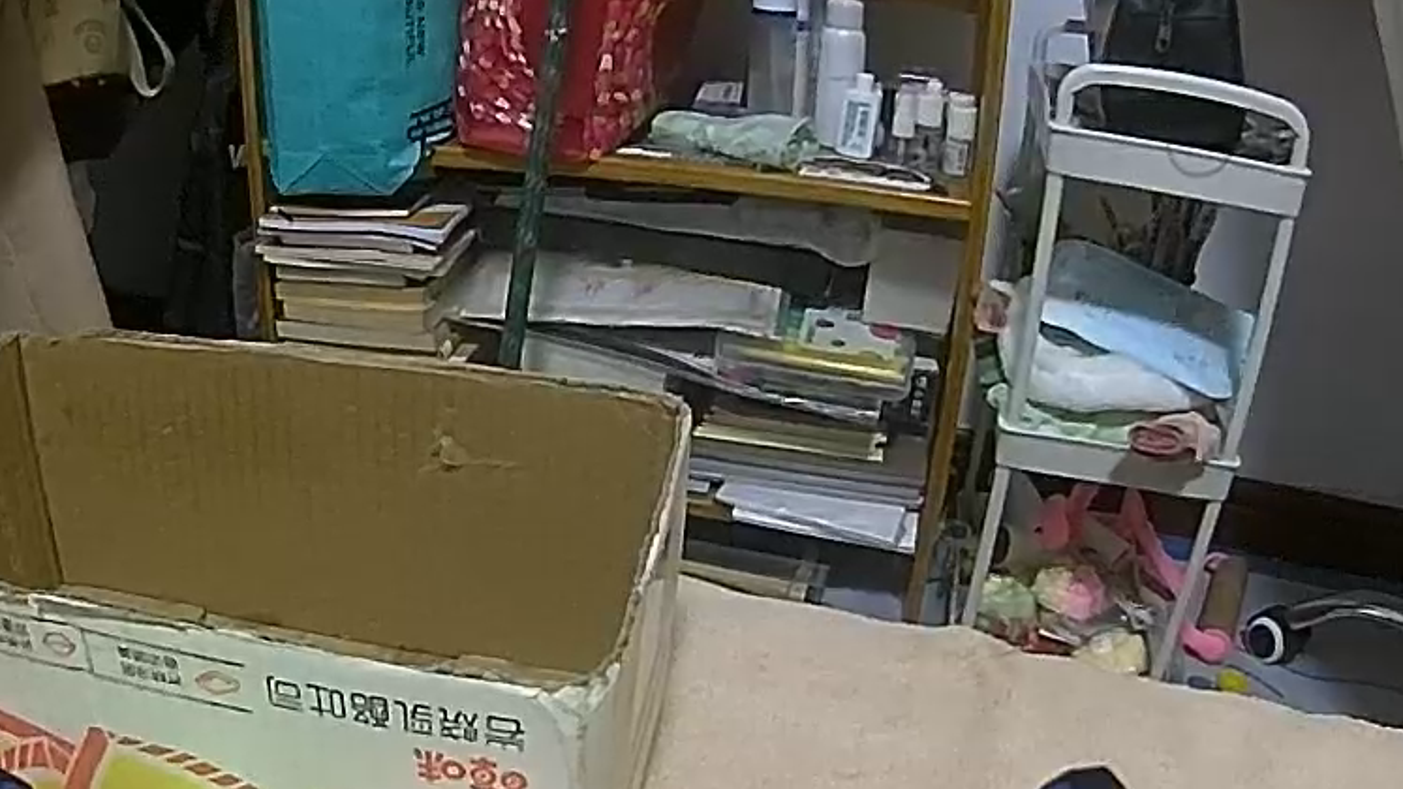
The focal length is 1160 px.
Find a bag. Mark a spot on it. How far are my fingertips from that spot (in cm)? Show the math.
Where the fingertips would meet: pixel (544, 762), depth ~ 12.9 cm
Bag: pixel (357, 14), depth ~ 93.3 cm
Ahead = object depth - fingertip depth = 93.3 - 12.9 = 80.4 cm
Right of the fingertips ~ -15.2 cm
Down from the fingertips ~ -40.1 cm
Total distance = sqrt(ahead**2 + right**2 + down**2) = sqrt(80.4**2 + (-15.2)**2 + (-40.1)**2) = 91.1 cm
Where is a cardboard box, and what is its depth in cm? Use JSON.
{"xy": [327, 530], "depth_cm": 39.1}
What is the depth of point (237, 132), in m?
1.176
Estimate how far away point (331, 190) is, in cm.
102.7
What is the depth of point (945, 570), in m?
1.075
